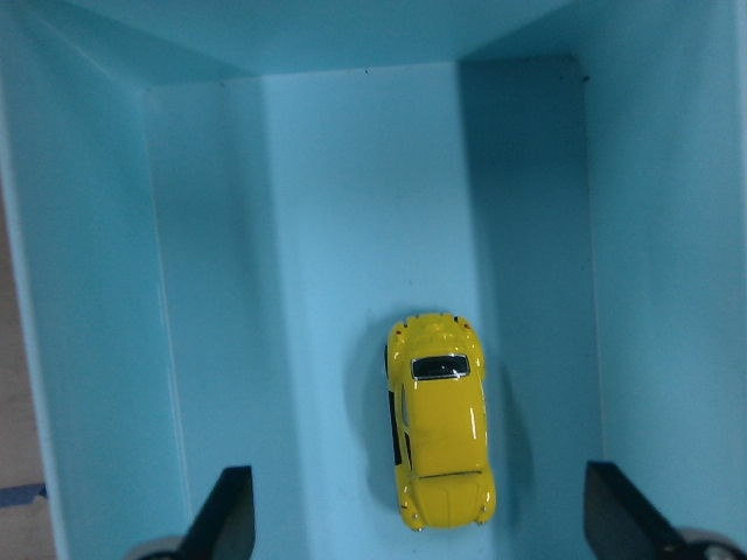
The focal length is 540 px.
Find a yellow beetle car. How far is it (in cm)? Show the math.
Location: (434, 366)
Edges: (430, 313), (449, 526)
Span in pixels = √((449 - 430)² + (526 - 313)²) = 214 px
Real span ≈ 10.0 cm
Depth = focal length × real span / span in pixels = 540 × 10.0 / 214 = 25.2 cm
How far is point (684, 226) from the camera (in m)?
0.20
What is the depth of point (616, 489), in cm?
12.8
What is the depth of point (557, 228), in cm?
27.2
